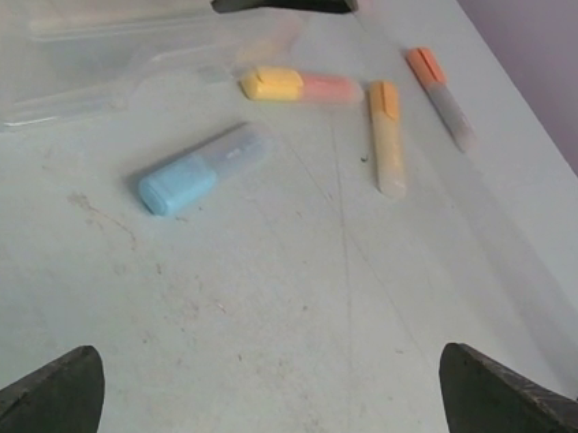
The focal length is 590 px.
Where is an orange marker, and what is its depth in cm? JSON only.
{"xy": [422, 62], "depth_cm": 56.3}
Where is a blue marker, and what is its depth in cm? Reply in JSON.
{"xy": [181, 182], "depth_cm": 31.7}
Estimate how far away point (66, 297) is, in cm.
27.1
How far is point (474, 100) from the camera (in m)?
0.62
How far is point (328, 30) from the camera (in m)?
0.51
